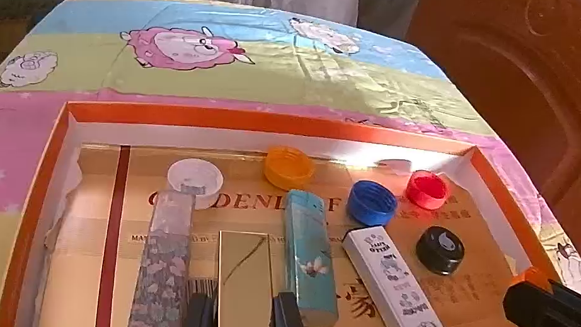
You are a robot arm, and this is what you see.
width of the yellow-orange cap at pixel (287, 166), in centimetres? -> 3.2 cm.
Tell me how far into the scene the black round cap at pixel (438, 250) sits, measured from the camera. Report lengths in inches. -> 7.9 in.
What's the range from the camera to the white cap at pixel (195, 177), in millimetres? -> 209 mm.
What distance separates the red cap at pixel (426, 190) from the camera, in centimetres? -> 25.4 cm.
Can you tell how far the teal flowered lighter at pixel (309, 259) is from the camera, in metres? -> 0.177 m.
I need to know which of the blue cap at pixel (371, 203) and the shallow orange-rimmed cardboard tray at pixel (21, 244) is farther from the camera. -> The blue cap.
